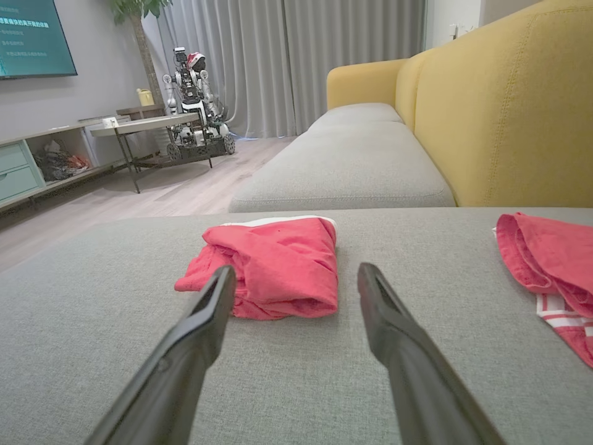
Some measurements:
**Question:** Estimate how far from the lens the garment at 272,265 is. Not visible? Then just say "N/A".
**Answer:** 0.27 m

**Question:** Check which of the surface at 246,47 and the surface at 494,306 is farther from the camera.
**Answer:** the surface at 246,47

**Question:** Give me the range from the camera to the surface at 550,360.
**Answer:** 0.22 m

